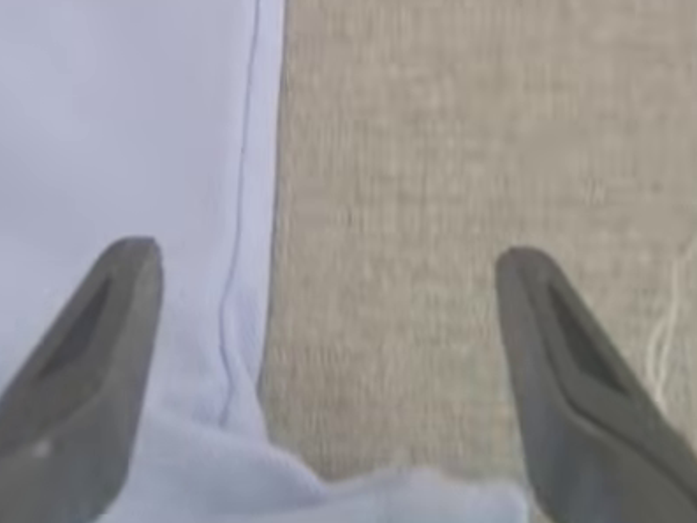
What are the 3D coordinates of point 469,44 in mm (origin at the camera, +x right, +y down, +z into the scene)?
(26, -45, 181)

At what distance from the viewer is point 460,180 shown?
6.80 inches

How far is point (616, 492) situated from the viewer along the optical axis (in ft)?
0.258

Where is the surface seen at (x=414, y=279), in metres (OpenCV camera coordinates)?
(0.013, 0.003, 0.168)

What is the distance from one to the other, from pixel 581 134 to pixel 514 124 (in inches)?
0.51

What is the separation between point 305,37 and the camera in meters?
0.184

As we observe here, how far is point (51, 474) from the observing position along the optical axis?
0.250 ft

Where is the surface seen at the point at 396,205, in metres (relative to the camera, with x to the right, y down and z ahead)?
(0.010, -0.011, 0.172)

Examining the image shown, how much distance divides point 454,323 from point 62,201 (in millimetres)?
84

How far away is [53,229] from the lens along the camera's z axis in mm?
177

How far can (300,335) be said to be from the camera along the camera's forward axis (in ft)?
0.552

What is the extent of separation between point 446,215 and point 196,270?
50 mm

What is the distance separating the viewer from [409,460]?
0.527 ft

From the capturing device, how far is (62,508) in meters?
0.078

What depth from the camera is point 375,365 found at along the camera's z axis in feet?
0.543

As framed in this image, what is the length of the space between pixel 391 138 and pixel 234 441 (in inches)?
2.61

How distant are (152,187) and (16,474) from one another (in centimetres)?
11.0
